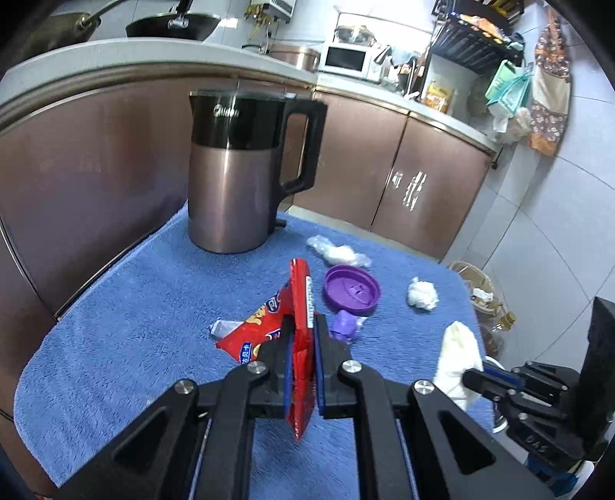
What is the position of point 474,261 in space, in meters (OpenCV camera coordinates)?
(0.822, 0.013, 0.925)

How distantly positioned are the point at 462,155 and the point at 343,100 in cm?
60.6

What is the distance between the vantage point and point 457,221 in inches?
39.97

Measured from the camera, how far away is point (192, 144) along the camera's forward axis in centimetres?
27.5

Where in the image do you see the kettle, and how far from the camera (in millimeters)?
[238, 174], 292 millimeters

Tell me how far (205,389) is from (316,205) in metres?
1.246

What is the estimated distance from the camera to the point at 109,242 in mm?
316

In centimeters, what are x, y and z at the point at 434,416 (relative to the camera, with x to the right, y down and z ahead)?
(3.7, 4.5, 4.8)

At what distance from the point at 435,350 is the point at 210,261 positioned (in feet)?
1.160

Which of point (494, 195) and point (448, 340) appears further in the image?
point (494, 195)

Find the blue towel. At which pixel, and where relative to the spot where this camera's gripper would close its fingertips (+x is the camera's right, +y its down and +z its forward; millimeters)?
[135,308], offset (-217, 30, 113)

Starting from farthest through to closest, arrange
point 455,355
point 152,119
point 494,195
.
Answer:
point 494,195, point 152,119, point 455,355

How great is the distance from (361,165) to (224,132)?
92.8cm

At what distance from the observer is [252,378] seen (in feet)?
0.231

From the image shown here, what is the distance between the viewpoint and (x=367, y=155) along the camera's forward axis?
3.319ft

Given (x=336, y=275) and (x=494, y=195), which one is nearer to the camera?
(x=336, y=275)

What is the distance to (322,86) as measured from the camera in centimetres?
88.1

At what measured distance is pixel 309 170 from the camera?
1.160 ft

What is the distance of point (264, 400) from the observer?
0.064 m
